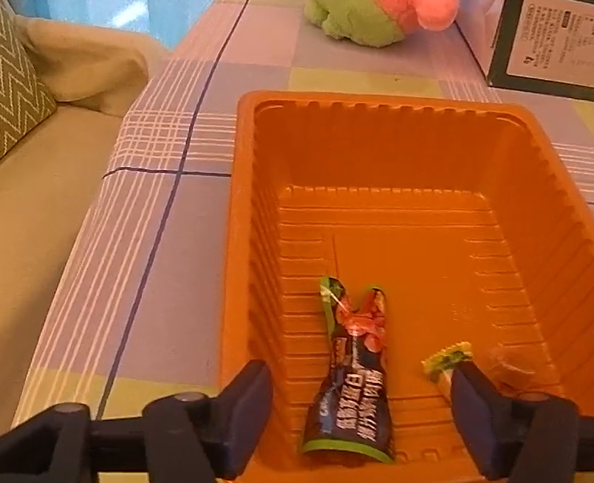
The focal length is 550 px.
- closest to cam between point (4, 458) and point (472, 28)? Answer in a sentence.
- Checking point (4, 458) against point (472, 28), the one with less depth is point (4, 458).
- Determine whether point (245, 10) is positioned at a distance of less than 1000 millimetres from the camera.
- yes
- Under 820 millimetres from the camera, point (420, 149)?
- yes
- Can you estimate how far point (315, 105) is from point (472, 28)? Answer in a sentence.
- The 3D distance between point (472, 28) and point (315, 105) comes to 317 millimetres.
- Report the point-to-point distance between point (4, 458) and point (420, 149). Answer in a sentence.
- A straight line from point (4, 458) to point (420, 149) would be 355 millimetres long.
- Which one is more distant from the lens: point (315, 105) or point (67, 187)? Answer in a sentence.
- Given point (315, 105) and point (67, 187), the farther one from the lens is point (67, 187).
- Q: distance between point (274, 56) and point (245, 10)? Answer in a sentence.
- From point (274, 56) to point (245, 10) it is 138 millimetres.
